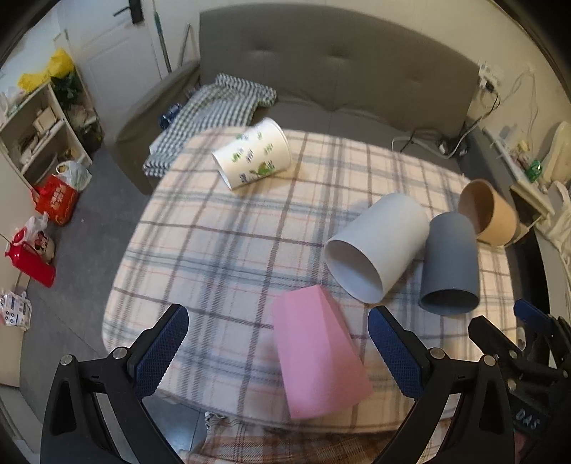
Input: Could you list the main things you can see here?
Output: Table, plaid tablecloth, several cups, sofa, shelf, gripper fingers
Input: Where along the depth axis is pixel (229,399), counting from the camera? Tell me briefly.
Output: 6.3in or so.
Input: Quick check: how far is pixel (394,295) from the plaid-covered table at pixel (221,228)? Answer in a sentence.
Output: I get 8.1in.
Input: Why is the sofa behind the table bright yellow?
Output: The sofa behind the table is actually grey, not bright yellow.
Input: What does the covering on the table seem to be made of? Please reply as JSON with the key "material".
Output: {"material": "fabric"}
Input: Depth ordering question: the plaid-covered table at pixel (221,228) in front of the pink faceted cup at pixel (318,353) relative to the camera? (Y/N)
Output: N
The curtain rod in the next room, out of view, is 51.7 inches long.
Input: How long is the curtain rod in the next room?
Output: 51.7 inches
